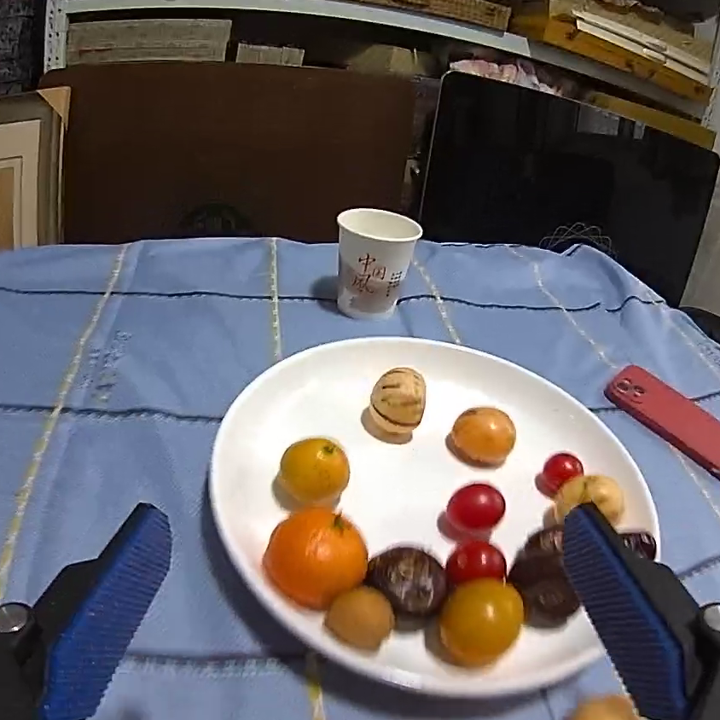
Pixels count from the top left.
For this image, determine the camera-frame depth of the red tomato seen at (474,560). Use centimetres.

23.2 cm

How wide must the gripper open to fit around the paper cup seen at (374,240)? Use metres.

0.059 m

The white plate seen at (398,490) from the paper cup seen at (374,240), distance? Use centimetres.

20.5 cm

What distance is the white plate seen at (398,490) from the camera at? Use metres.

0.301 m

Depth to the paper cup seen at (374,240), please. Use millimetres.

410 mm

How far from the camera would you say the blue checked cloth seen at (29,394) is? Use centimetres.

31.3 cm

